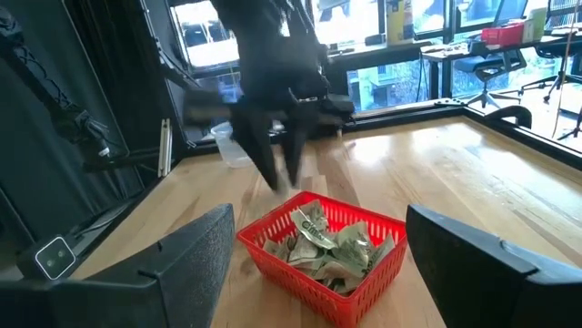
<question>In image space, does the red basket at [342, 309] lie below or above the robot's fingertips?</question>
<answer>below</answer>
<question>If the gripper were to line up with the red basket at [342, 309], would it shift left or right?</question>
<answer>right</answer>
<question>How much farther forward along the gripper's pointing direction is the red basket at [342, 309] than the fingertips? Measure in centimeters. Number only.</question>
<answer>8.3</answer>
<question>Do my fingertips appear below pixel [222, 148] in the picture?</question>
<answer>yes</answer>
